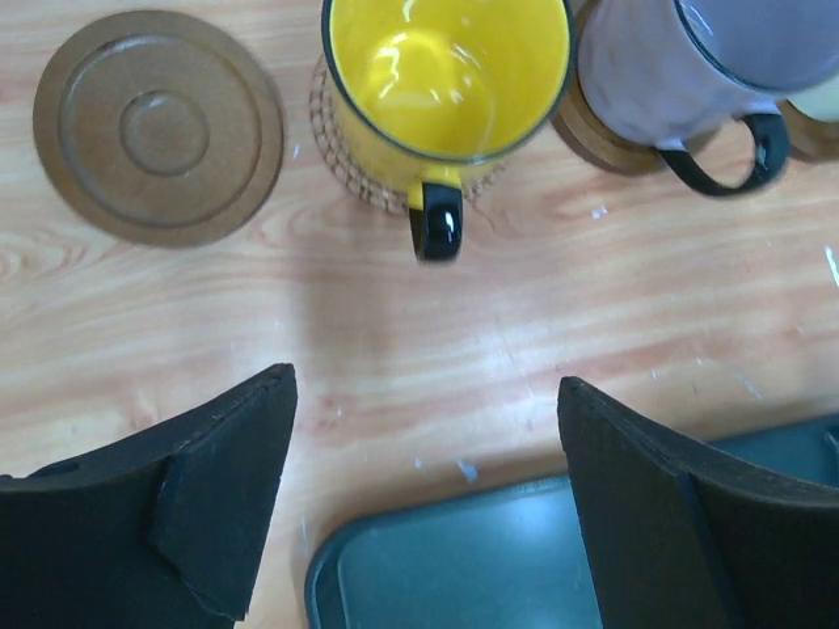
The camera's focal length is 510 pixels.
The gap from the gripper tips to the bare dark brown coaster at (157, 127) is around 192 mm.
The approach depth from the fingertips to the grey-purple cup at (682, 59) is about 120 mm.
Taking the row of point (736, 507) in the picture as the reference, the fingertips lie above it.
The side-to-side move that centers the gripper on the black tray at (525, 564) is 56 mm right.
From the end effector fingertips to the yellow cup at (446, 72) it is 177 mm.
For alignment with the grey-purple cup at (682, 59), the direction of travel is right.
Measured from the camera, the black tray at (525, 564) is 286 mm away.
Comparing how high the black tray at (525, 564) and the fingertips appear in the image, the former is lower.
